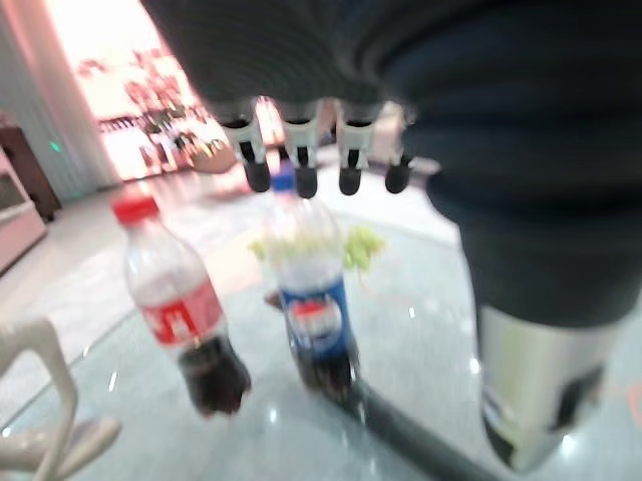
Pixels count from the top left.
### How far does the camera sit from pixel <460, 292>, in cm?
43.5 cm

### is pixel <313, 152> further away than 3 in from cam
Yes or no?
yes

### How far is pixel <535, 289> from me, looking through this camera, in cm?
6.2 cm

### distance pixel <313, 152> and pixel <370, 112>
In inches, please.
1.6 in

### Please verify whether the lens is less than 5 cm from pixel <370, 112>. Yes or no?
no

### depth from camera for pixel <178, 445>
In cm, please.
29.3 cm

